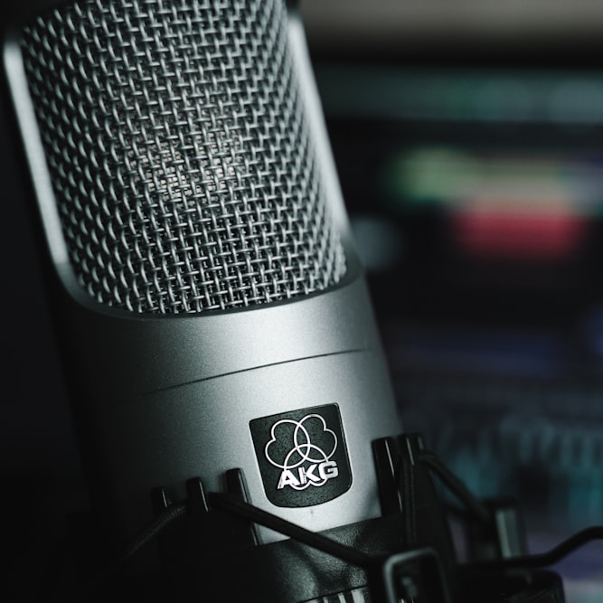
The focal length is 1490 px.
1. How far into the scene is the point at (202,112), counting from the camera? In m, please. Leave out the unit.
0.255
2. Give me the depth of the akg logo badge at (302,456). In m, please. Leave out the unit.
0.249
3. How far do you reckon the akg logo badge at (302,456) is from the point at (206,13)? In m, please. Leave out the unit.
0.079
